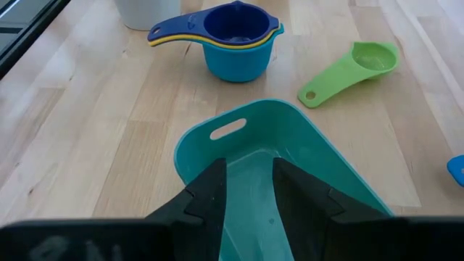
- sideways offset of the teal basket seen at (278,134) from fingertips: Right 3.0 centimetres
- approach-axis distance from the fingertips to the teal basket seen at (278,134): 10.1 centimetres
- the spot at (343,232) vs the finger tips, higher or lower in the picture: Lower
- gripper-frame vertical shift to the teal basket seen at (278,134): Down 2.2 centimetres
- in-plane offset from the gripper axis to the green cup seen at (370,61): Right 15.4 centimetres / up 3.6 centimetres
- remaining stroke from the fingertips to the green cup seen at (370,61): 19.5 centimetres
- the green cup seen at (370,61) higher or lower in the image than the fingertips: Higher
